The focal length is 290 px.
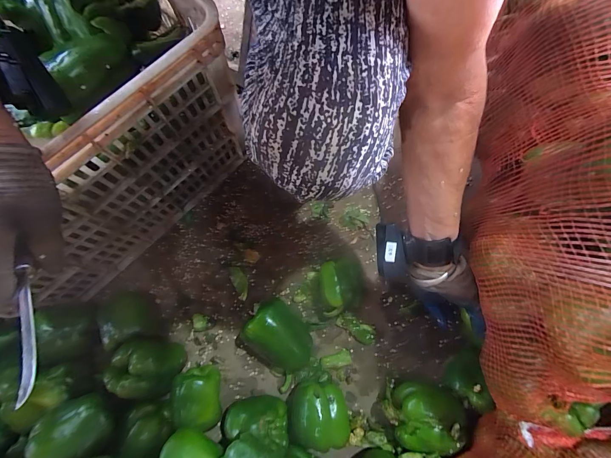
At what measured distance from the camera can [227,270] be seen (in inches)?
21.38

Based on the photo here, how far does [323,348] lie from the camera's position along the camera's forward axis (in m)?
0.508

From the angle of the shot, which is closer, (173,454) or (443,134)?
(443,134)

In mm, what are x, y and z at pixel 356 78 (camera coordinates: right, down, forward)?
(29, -85, 163)

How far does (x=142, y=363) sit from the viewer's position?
1.382 ft

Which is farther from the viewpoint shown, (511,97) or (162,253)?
(162,253)

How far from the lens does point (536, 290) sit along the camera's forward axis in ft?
0.876

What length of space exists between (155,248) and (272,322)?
0.285 meters

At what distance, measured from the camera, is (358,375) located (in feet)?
1.631

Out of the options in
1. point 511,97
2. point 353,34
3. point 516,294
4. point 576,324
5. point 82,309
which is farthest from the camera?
point 82,309

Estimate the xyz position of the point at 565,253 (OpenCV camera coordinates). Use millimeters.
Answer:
(229, 21, 253)

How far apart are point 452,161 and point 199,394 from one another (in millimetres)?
465

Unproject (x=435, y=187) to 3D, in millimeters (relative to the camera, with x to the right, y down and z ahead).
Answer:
(141, -45, 311)

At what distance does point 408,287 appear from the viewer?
0.532 meters

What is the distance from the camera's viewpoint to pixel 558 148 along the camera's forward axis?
0.902 ft

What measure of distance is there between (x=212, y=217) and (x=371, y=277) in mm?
334

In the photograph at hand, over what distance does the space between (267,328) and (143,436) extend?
0.739 feet

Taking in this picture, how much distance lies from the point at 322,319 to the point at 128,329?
32.2 cm

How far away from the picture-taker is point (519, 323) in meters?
0.283

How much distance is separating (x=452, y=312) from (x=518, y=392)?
0.161 m

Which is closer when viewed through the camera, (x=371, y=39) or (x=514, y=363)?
(x=371, y=39)

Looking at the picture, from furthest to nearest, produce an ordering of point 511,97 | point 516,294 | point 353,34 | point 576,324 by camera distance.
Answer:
point 511,97
point 516,294
point 576,324
point 353,34

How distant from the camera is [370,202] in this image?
22.69 inches
